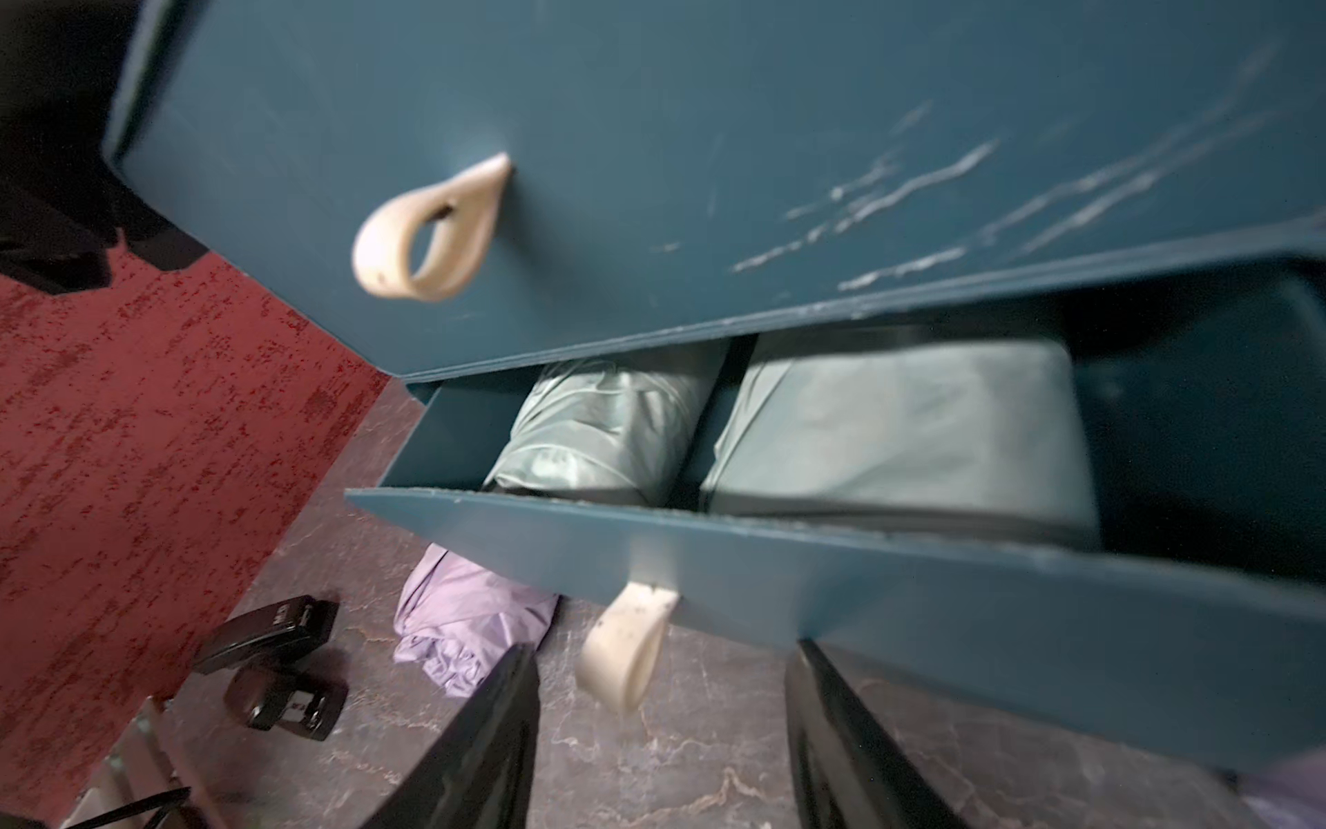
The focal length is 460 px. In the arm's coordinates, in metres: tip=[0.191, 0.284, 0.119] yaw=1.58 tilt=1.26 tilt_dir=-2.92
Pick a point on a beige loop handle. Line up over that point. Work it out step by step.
Beige loop handle: pixel (624, 646)
Where the gripper would land: (657, 671)
Error right in the picture: about -0.005 m
Error up in the picture: about 0.003 m
Picture right, in the arm's axes = (cos(yaw), sin(yaw)) = (cos(1.58), sin(1.58)) = (-0.009, 1.000)
Picture up, in the arm's axes = (-sin(yaw), cos(yaw)) = (-1.000, -0.009)
Move = error right * picture right + error up * picture up = -0.005 * (-0.009, 1.000) + 0.003 * (-1.000, -0.009) = (-0.003, -0.005) m
Target = tip + move = (0.191, 0.284) + (-0.003, -0.005) = (0.188, 0.279) m
Distance to move = sqrt((-0.003)^2 + (-0.005)^2) = 0.006 m
Already lined up (within 0.02 m)? 0.006 < 0.02, so yes
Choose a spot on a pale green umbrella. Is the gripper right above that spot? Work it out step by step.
Pale green umbrella: pixel (603, 430)
Where the gripper would land: (657, 671)
Error right in the picture: about -0.010 m
Error up in the picture: about 0.054 m
Picture right, in the arm's axes = (cos(yaw), sin(yaw)) = (cos(1.58), sin(1.58)) = (-0.009, 1.000)
Picture up, in the arm's axes = (-sin(yaw), cos(yaw)) = (-1.000, -0.009)
Move = error right * picture right + error up * picture up = -0.010 * (-0.009, 1.000) + 0.054 * (-1.000, -0.009) = (-0.054, -0.010) m
Target = tip + move = (0.191, 0.284) + (-0.054, -0.010) = (0.137, 0.274) m
Distance to move = sqrt((-0.054)^2 + (-0.010)^2) = 0.055 m
Lined up (within 0.02 m)? 0.055 >= 0.02, so no
